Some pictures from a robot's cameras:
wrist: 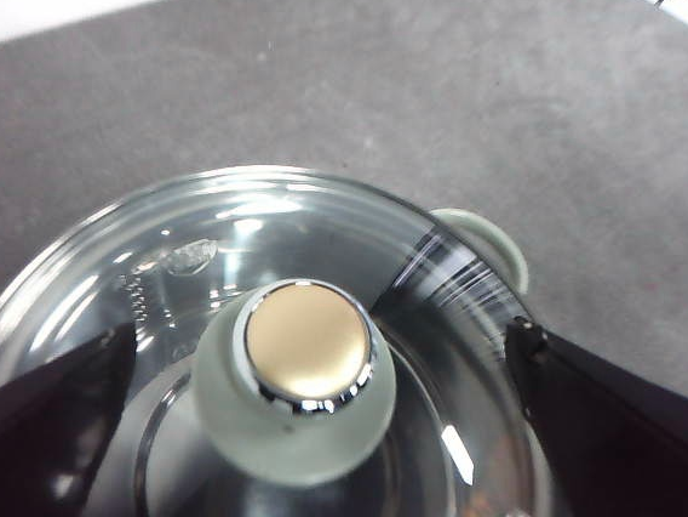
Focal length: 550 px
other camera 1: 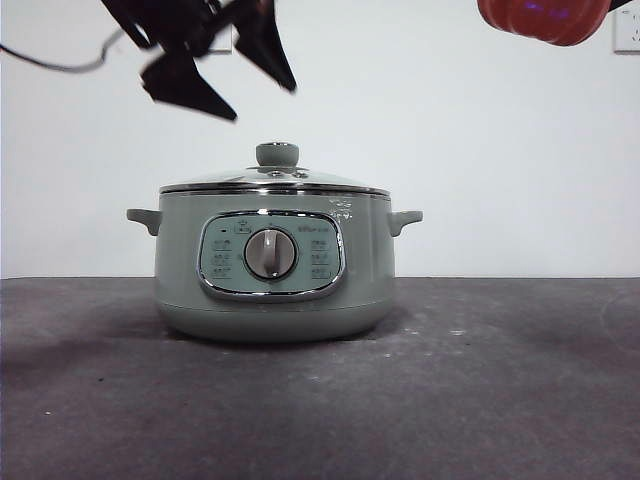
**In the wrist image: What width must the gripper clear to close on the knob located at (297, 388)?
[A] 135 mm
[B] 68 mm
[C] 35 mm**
[B] 68 mm

